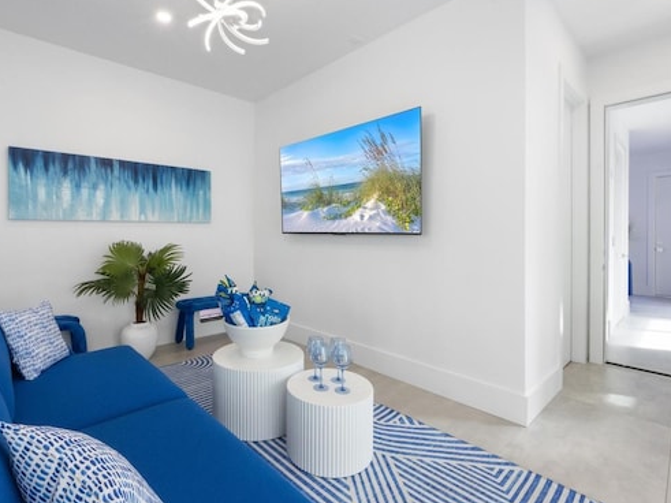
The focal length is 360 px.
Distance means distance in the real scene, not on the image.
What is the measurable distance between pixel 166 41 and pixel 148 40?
0.14m

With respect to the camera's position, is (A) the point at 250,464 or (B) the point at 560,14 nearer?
(A) the point at 250,464

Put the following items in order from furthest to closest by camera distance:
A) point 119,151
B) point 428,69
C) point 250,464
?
1. point 119,151
2. point 428,69
3. point 250,464

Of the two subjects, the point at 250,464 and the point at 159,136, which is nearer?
the point at 250,464

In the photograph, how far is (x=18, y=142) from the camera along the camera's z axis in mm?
2746

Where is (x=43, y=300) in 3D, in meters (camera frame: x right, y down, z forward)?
(-2.53, 0.42, 2.89)

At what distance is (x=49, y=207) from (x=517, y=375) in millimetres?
3813

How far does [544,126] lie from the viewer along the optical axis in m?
2.58

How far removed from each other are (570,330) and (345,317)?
2.06 m

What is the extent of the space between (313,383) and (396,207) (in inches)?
60.5

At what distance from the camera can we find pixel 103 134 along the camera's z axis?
321cm

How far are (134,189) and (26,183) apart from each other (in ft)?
2.79

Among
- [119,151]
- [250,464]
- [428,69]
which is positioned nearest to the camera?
[250,464]

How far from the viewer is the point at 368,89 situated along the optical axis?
3179mm

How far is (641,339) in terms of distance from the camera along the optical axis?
4.20m

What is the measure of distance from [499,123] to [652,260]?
6568 millimetres

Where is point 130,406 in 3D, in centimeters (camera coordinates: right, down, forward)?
(-94, 71, 158)

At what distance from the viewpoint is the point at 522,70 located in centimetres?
234

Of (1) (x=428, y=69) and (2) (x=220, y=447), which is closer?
(2) (x=220, y=447)

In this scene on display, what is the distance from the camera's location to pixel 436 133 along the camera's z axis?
2764mm

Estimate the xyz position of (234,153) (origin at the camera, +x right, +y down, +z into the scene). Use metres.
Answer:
(-1.23, -1.17, 4.24)

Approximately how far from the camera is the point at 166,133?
364 centimetres

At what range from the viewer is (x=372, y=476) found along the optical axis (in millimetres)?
1797
